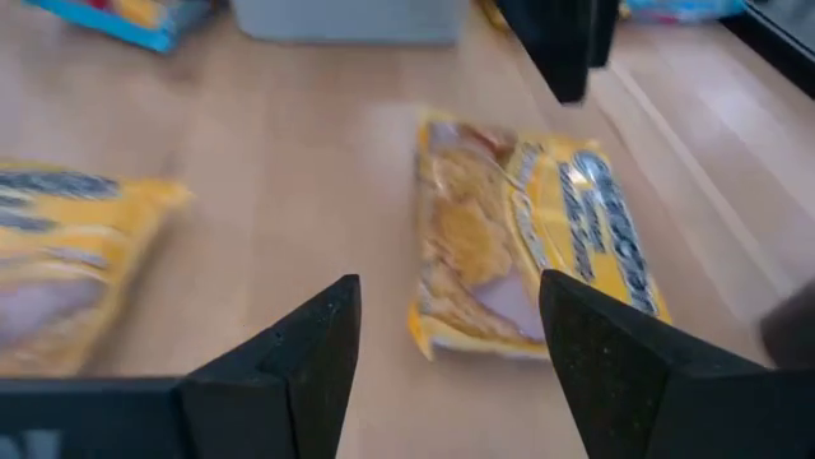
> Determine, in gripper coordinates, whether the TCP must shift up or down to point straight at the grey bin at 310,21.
up
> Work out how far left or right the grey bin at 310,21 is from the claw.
8.2 cm to the left
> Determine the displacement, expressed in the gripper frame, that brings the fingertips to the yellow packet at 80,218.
14.6 cm to the left; 0.0 cm up; 6.7 cm forward
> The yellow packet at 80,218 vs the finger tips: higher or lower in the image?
higher
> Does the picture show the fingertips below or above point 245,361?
above
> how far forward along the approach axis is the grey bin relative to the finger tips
about 24.7 cm
